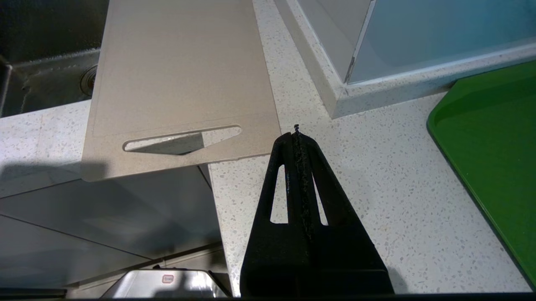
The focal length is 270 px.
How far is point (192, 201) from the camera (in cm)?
49.4
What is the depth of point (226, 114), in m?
0.374
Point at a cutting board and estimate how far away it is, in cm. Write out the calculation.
Pixel: (183, 80)
Endpoints: (93, 92), (265, 65)
Span in the image = sqrt((265 - 93)^2 + (92 - 65)^2) = 174 px
True span: about 26.6 cm
Depth = focal length * true span / span in the image = 270 * 26.6 / 174 = 41.3 cm
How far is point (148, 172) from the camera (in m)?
0.340
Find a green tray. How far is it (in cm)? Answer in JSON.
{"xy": [483, 116], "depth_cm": 35.5}
